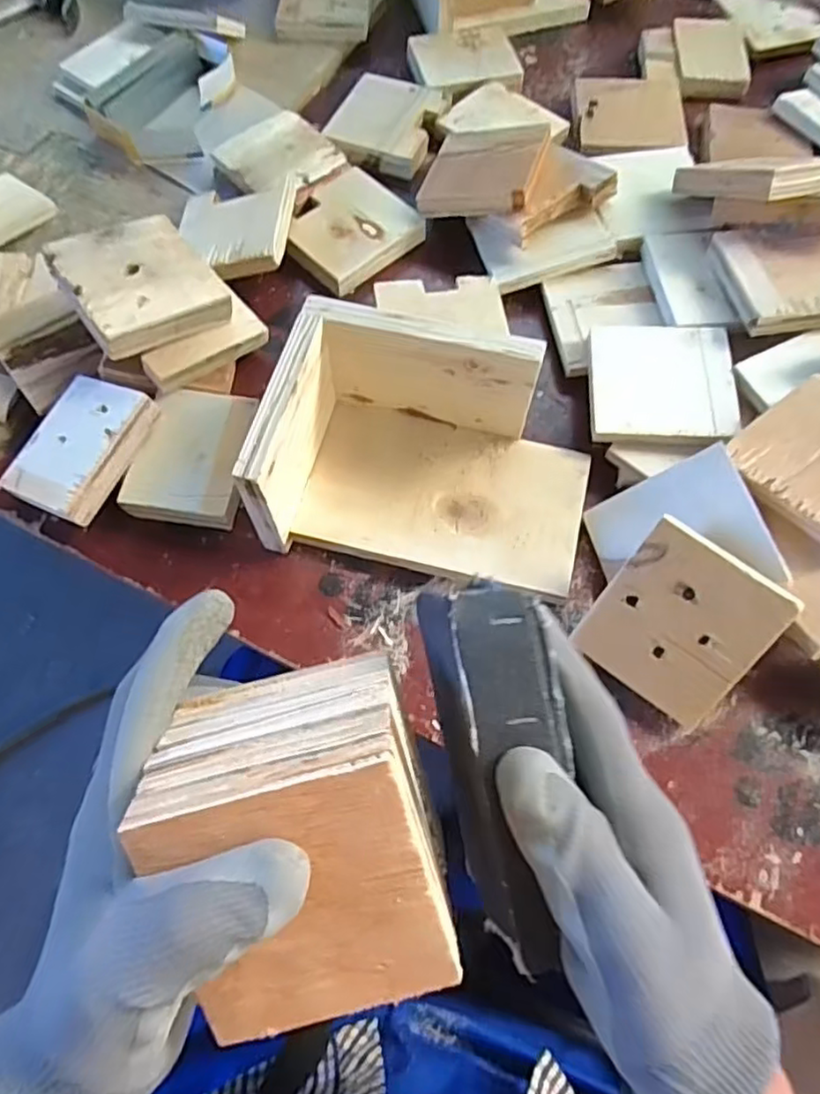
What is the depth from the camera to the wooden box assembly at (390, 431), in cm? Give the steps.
Opposite edges: (253, 417), (588, 478)
True size parallel to the image plane ≈ 20.2 cm
Apparent size = √((588 − 253)² + (478 − 417)²) = 341 px
Focal length ≈ 650 px
Distance from the camera = focal length × true size ÷ apparent size = 650 × 20.2 ÷ 341 = 38.5 cm
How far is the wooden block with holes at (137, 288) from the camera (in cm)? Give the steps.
Opposite edges: (43, 249), (231, 314)
True size parallel to the image plane ≈ 13.3 cm
Apparent size = √((231 − 43)² + (314 − 249)²) = 199 px
Distance from the camera = focal length × true size ÷ apparent size = 650 × 13.3 ÷ 199 = 43.4 cm
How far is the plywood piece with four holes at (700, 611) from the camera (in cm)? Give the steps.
Opposite edges: (735, 556), (634, 692)
True size parallel to the image plane ≈ 9.4 cm
Apparent size = √((735 − 634)² + (692 − 556)²) = 169 px
Distance from the camera = focal length × true size ÷ apparent size = 650 × 9.4 ÷ 169 = 36.2 cm
